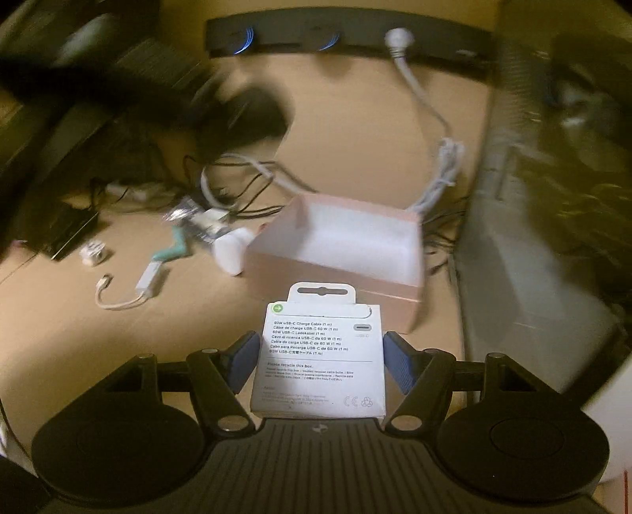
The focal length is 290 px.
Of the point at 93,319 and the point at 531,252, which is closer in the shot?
the point at 531,252

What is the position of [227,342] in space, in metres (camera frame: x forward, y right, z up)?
(0.294, -0.100, -0.078)

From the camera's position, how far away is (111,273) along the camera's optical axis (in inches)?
14.38

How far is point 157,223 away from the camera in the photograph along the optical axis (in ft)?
1.631

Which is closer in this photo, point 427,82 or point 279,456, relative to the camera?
point 279,456

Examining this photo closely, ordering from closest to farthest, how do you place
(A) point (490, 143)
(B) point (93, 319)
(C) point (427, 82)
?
(B) point (93, 319) → (A) point (490, 143) → (C) point (427, 82)

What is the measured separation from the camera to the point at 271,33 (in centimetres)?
37.6

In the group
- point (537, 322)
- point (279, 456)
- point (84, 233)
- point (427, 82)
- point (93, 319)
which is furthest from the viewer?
point (84, 233)

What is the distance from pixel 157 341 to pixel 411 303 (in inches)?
10.95

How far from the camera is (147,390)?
0.202 feet

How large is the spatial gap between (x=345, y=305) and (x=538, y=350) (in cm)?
13.9

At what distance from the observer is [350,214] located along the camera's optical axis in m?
0.476

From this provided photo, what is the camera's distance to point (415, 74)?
14.91 inches

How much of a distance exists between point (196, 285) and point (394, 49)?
1.370 ft

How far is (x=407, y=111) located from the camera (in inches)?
16.38

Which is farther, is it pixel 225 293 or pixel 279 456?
pixel 225 293

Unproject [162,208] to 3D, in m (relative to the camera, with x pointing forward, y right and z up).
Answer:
(0.548, -0.333, 0.123)

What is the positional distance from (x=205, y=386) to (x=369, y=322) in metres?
0.083

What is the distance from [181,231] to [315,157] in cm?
26.1

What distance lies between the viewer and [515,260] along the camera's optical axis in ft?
0.757

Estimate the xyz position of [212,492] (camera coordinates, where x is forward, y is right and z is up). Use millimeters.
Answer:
(38, -19, -39)

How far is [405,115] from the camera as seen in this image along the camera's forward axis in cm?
42.1

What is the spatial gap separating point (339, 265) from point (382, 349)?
12.33 inches
